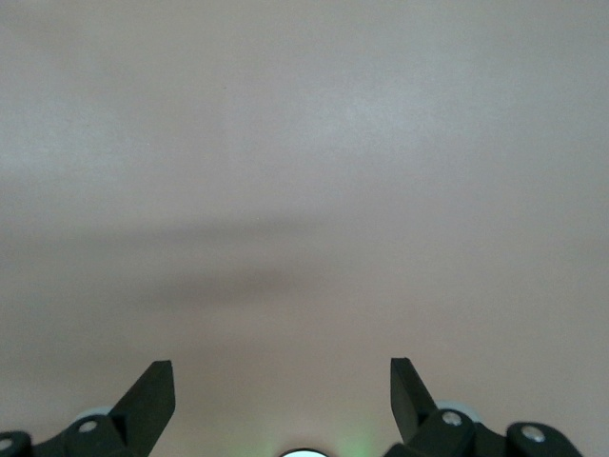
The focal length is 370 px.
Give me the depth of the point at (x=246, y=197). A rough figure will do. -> Around 61 cm.
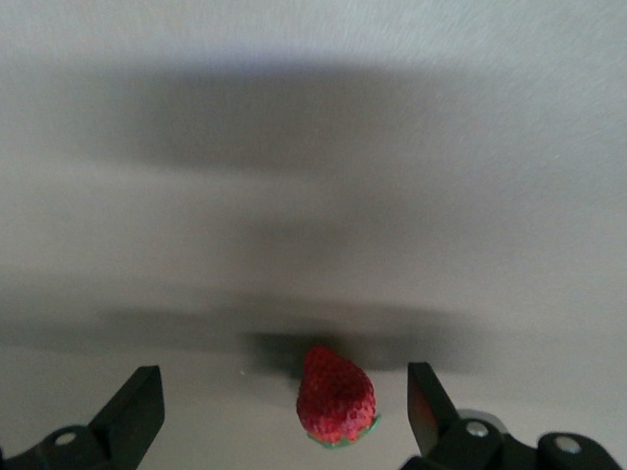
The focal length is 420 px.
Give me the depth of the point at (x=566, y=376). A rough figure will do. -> Around 16 cm.
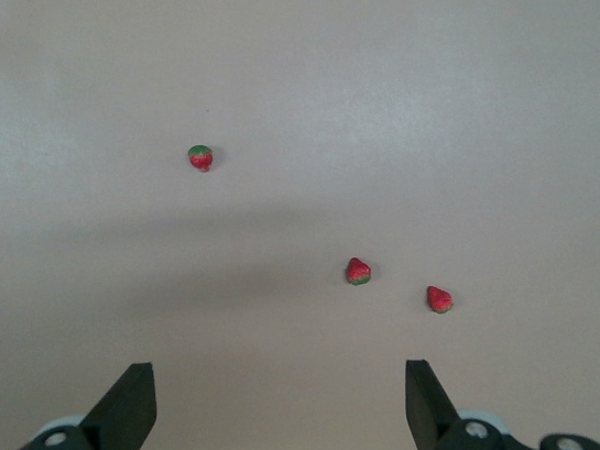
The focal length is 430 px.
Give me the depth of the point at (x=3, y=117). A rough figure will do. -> Around 59 cm.
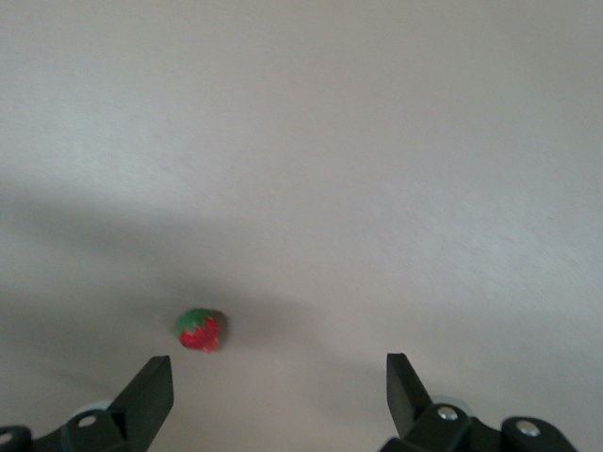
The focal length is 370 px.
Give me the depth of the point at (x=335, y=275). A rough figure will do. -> Around 29 cm.
